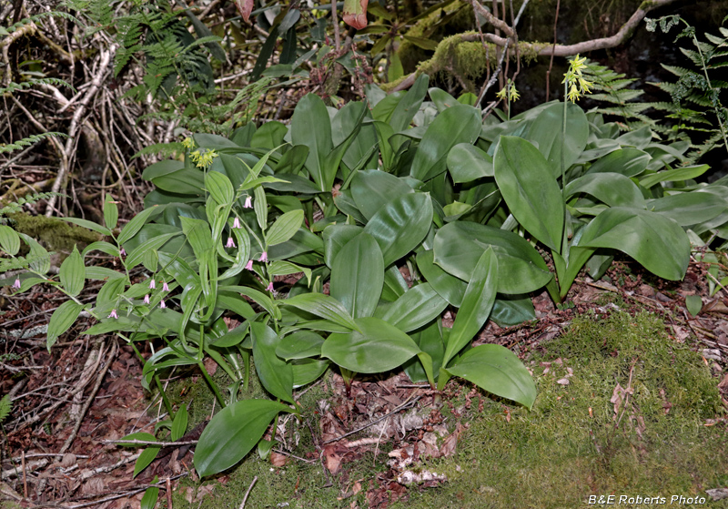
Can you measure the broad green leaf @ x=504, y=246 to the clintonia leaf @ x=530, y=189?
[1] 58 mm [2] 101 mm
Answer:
[2]
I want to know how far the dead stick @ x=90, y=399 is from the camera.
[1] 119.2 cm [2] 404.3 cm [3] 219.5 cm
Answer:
[1]
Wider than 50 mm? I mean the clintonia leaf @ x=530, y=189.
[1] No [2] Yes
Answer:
[2]
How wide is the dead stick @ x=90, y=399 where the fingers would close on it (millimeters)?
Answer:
12 mm
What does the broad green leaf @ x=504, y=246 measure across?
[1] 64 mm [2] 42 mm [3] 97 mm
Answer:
[3]
